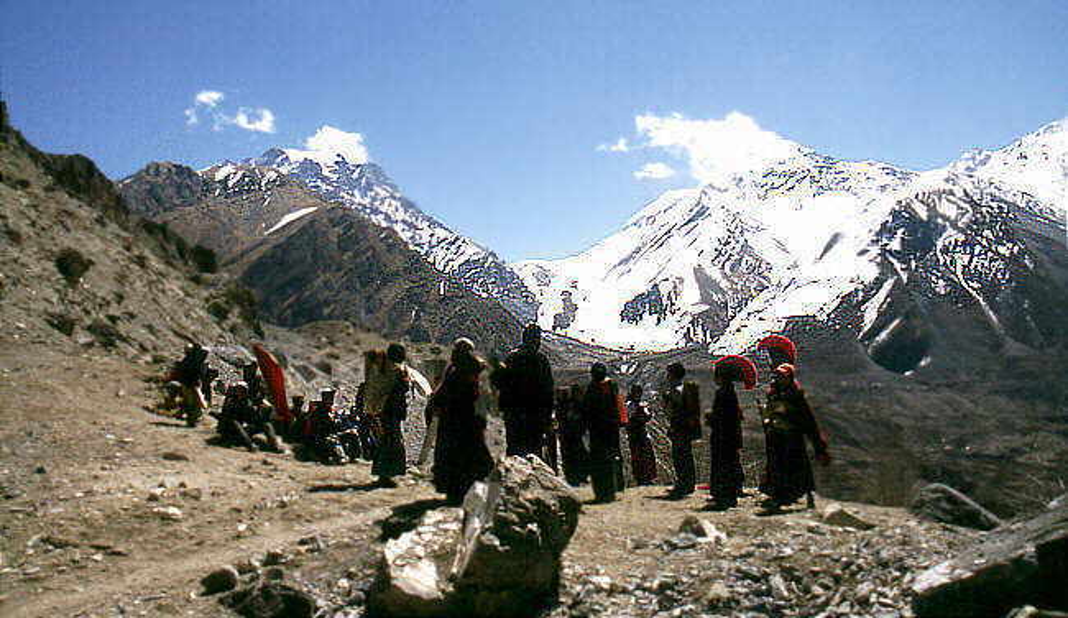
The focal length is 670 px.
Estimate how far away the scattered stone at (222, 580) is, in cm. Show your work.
Edges: (200, 584), (240, 576)
True size ~ 35.8 cm
Size in the image = sqrt((240 - 200)**2 + (584 - 576)**2) = 41 px
Depth = focal length * true size / size in the image = 670 * 35.8 / 41 = 585.0 cm
